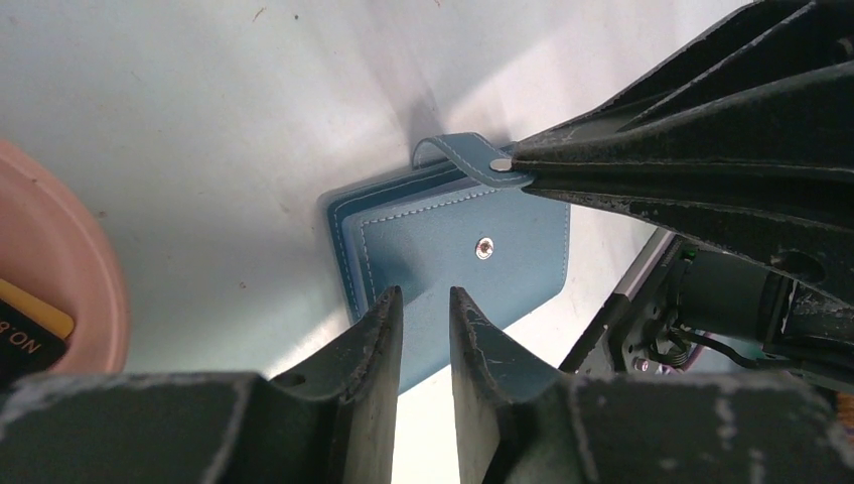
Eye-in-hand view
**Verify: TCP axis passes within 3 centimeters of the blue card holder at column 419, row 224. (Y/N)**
Y

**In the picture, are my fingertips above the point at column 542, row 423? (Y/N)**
Y

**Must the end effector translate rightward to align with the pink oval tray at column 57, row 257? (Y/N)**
N

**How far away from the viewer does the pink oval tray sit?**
10 centimeters

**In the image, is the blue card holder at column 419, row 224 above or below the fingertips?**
above

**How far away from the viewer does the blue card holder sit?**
15 centimeters

